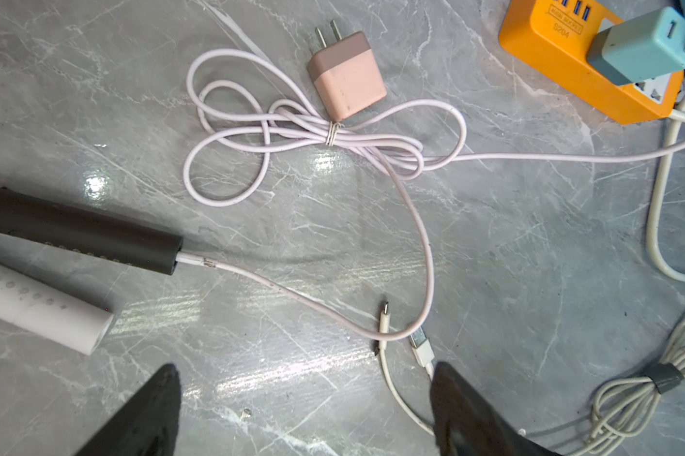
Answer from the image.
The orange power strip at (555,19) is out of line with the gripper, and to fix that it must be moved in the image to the left.
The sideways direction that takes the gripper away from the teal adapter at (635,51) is left.
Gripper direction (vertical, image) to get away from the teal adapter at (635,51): down.
